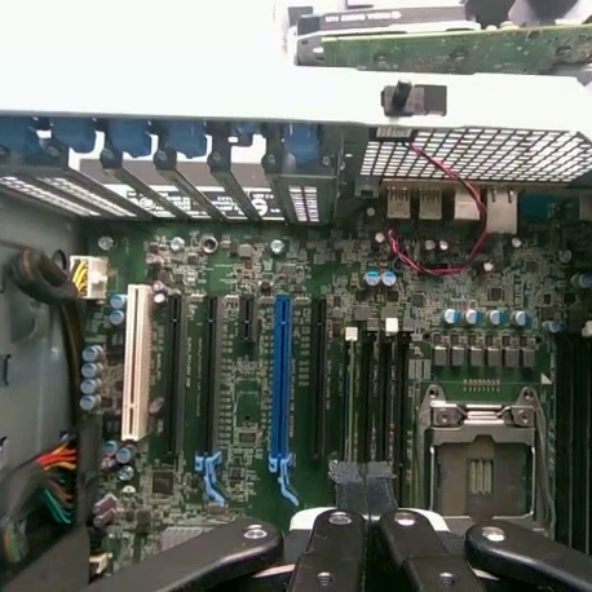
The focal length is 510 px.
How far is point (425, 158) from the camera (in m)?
0.232
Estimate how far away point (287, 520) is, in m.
0.291
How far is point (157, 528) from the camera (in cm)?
28.9
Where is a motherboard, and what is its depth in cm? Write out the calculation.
Pixel: (266, 353)
Endpoints: (83, 397), (553, 365)
Apparent size = √((553 - 83)² + (397 - 365)²) = 471 px
True size ≈ 27.1 cm
Depth = focal length · true size / apparent size = 510 · 27.1 / 471 = 29.3 cm
